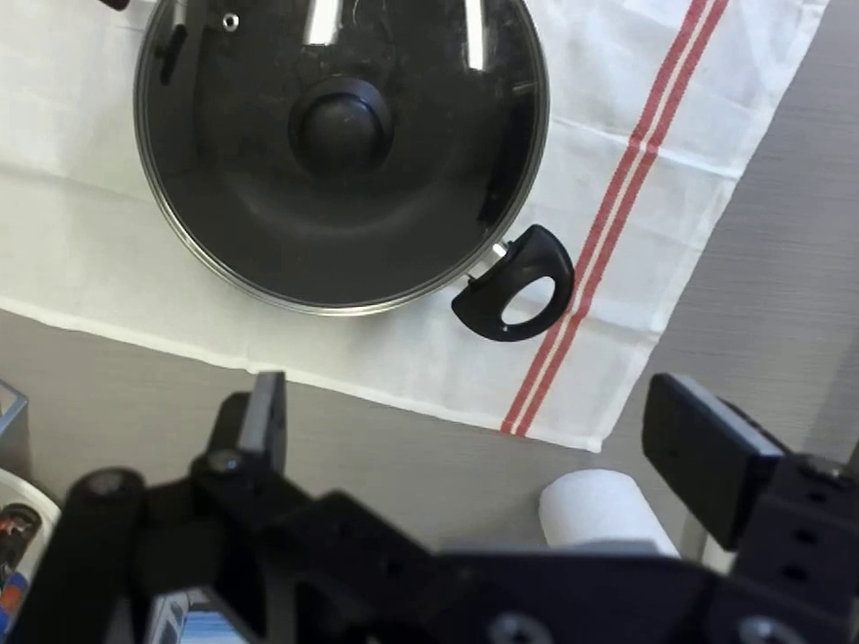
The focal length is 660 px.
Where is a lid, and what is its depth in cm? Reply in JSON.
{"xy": [344, 117], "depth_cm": 33.5}
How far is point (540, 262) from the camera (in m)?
0.41
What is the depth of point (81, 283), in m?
0.55
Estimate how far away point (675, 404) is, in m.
0.15
